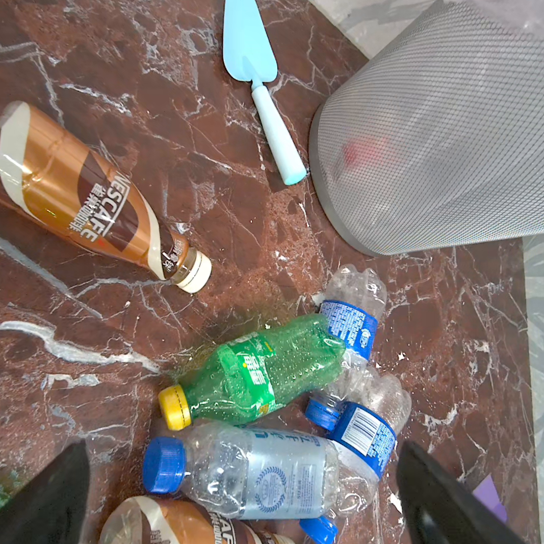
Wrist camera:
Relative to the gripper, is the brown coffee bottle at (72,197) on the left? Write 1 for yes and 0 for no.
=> 1
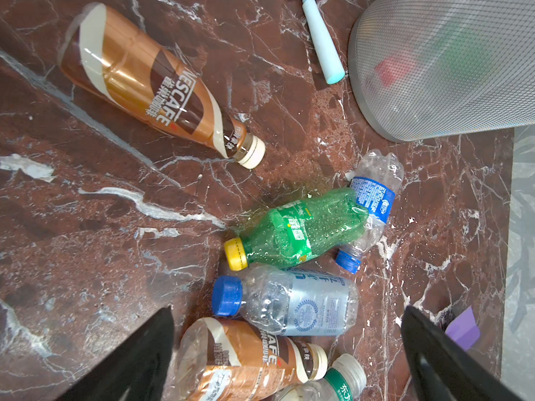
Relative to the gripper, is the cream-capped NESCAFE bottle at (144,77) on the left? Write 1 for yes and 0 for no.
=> 1
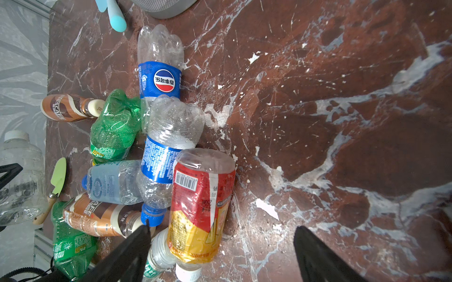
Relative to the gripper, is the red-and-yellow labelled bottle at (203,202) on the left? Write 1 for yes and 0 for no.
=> 1
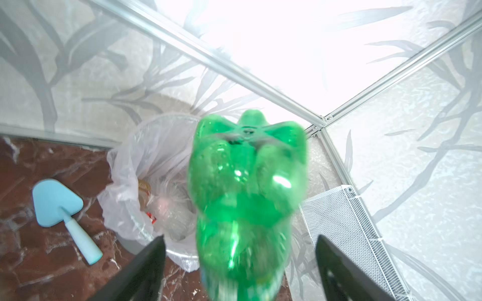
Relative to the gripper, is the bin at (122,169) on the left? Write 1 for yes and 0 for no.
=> 1
